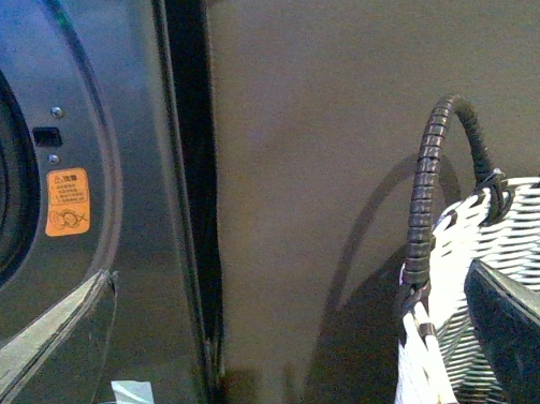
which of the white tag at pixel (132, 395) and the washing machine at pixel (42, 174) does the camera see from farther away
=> white tag
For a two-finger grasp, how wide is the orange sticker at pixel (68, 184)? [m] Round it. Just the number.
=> 0.03
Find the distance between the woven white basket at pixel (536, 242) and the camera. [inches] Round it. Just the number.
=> 14
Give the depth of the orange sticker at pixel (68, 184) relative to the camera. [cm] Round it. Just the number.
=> 33
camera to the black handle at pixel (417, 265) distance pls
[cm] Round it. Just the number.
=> 20
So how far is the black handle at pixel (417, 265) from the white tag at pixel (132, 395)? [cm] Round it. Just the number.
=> 37
